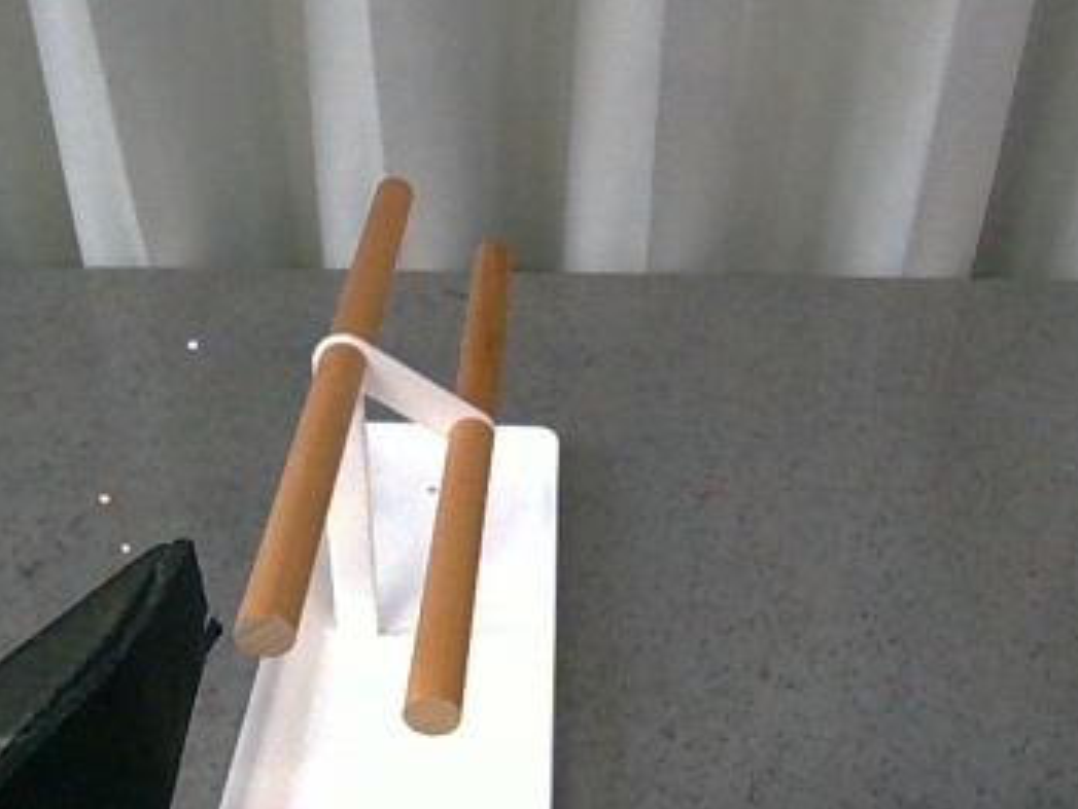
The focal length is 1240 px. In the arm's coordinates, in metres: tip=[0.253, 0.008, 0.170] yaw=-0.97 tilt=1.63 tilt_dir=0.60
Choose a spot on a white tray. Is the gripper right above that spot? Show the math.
White tray: pixel (390, 785)
Spot straight below the gripper: below the image
Error right in the image ≈ -0.066 m
Error up in the image ≈ 0.222 m
Image right, in the arm's axes = (cos(yaw), sin(yaw)) = (cos(-0.97), sin(-0.97)) = (0.565, -0.825)
Image up, in the arm's axes = (-sin(yaw), cos(yaw)) = (0.825, 0.565)
Move = error right × image right + error up × image up = -0.066 × (0.565, -0.825) + 0.222 × (0.825, 0.565) = (0.146, 0.180) m
New position = tip + move = (0.253, 0.008) + (0.146, 0.180) = (0.399, 0.188) m
Length of the move = √(0.146² + 0.180²) = 0.232 m
Lined up (within 0.02 m)? 0.232 ≥ 0.02, so no
